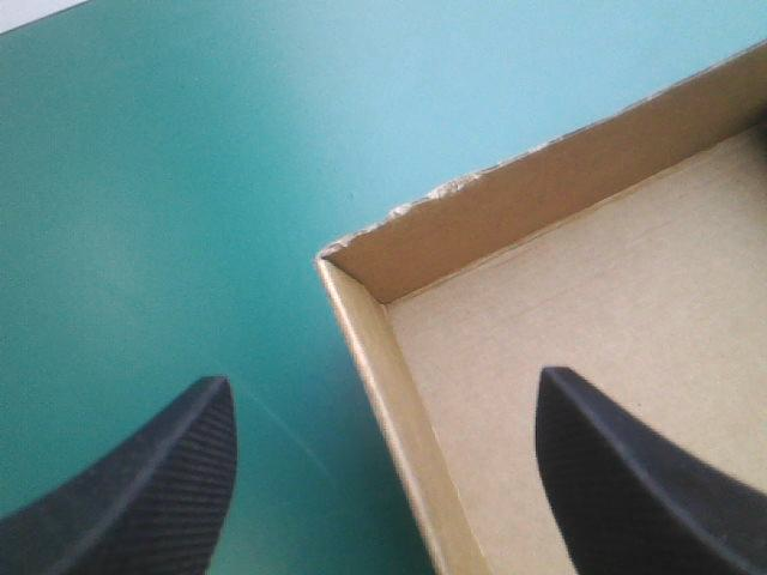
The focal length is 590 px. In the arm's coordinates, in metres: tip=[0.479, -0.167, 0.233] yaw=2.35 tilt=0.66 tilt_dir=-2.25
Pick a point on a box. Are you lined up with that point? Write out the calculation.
Box: pixel (603, 254)
Where the gripper would land if lowered straight down: (412, 424)
Offset right in the image ≈ 0.091 m
Offset up in the image ≈ 0.076 m
Image right, in the arm's axes = (cos(yaw), sin(yaw)) = (cos(2.35), sin(2.35)) = (-0.703, 0.711)
Image up, in the arm's axes = (-sin(yaw), cos(yaw)) = (-0.711, -0.703)
Move = offset right * image right + offset up * image up = 0.091 * (-0.703, 0.711) + 0.076 * (-0.711, -0.703) = (-0.118, 0.011) m
Goal = tip + move = (0.479, -0.167) + (-0.118, 0.011) = (0.361, -0.156) m
Length of the move = sqrt((-0.118)^2 + 0.011^2) = 0.119 m
Lined up (within 0.02 m)? 0.119 >= 0.02, so no
